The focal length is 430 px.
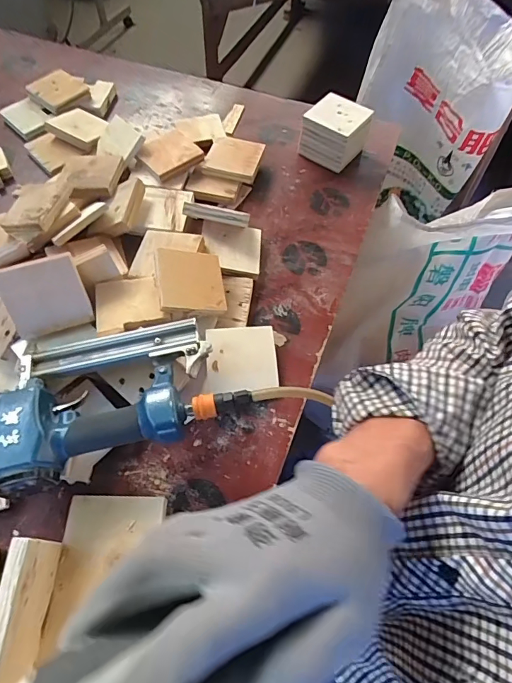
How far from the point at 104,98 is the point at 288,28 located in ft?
5.984

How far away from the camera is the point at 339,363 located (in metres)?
0.997

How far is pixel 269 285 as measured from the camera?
25.24 inches

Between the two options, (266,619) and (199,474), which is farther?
(199,474)

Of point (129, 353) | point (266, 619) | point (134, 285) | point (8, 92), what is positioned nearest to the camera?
point (266, 619)

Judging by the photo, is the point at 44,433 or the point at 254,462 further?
the point at 254,462

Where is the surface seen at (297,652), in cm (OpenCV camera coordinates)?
(1.8, 13.7, 19.0)

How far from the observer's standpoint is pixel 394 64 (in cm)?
104.7

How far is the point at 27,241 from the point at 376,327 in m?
0.686

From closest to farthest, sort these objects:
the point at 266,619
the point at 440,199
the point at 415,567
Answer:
the point at 266,619
the point at 415,567
the point at 440,199

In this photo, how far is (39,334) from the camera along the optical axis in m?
0.535

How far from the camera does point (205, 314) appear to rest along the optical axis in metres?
0.565

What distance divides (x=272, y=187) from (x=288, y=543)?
654 millimetres

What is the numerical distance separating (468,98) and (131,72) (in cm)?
70.8

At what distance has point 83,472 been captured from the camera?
19.76 inches

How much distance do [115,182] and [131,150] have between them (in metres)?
0.087

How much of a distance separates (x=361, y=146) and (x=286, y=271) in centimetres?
30.4

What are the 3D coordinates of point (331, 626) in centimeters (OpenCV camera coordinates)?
(3.4, 13.0, 19.6)

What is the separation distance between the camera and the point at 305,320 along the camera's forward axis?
24.09 inches

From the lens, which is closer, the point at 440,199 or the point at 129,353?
the point at 129,353

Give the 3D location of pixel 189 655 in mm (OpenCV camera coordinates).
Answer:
(-27, 126, 173)

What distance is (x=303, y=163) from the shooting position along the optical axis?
2.527ft

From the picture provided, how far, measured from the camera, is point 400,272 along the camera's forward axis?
89.2 cm
